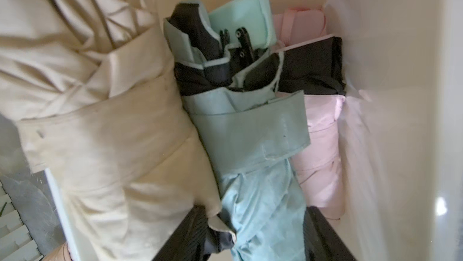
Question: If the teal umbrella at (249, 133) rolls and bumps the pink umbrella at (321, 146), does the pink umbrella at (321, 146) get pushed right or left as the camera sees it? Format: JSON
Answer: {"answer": "right"}

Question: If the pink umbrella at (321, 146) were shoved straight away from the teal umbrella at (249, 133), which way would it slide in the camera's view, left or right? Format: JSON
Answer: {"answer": "right"}

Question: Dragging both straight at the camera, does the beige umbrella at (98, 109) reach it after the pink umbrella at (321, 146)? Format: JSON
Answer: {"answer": "no"}

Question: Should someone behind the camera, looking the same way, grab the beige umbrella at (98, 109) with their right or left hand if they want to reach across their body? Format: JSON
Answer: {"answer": "right"}

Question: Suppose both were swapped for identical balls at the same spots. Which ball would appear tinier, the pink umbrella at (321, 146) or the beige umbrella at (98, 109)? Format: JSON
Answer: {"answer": "the pink umbrella"}

